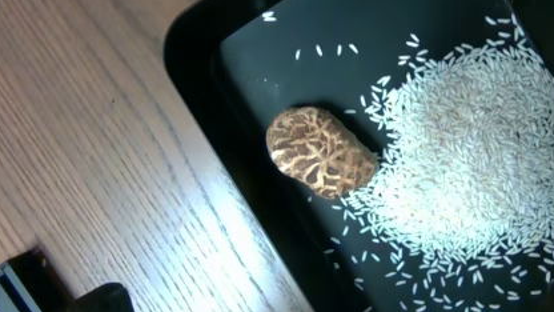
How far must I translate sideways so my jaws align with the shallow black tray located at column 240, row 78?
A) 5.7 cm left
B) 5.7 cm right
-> A)
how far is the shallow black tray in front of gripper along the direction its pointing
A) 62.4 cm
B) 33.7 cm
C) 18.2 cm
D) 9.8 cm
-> C)
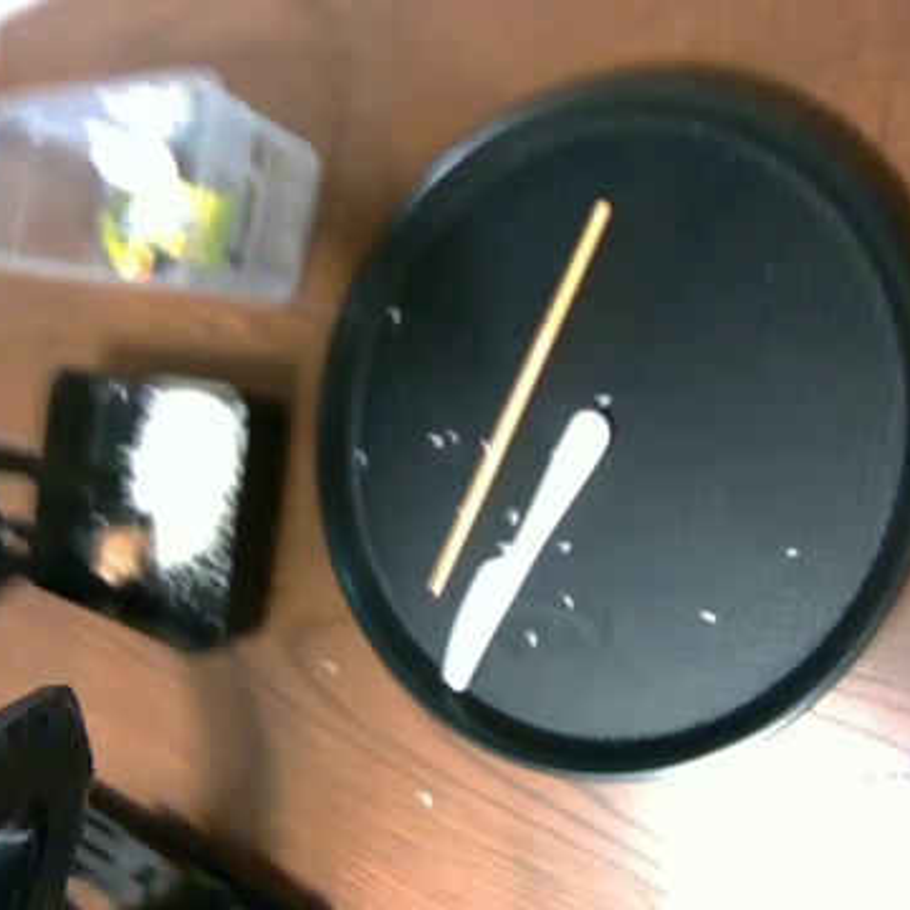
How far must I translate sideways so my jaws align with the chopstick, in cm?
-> 1.6 cm right
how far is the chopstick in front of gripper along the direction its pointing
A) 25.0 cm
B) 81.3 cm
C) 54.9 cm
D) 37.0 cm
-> D)
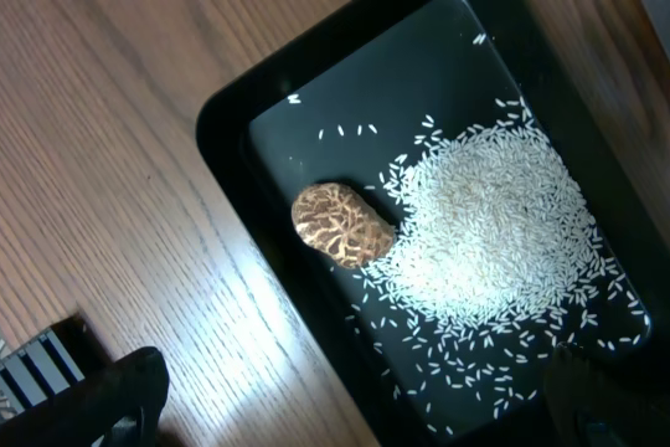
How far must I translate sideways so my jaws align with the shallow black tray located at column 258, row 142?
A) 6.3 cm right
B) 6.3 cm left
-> B)
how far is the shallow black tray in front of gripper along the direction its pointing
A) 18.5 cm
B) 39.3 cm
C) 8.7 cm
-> A)
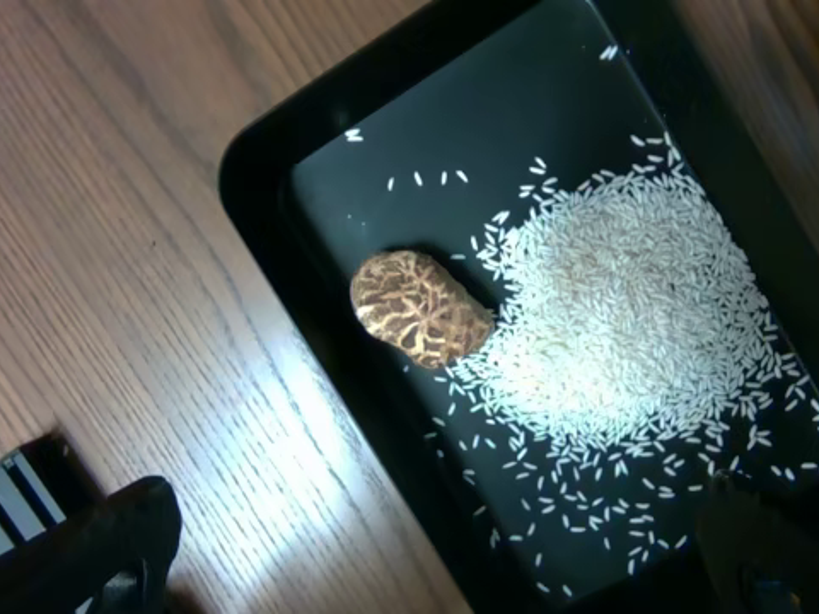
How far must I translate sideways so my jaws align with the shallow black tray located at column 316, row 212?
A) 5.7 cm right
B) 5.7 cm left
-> B)
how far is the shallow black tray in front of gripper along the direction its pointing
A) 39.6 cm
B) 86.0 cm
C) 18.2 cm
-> C)
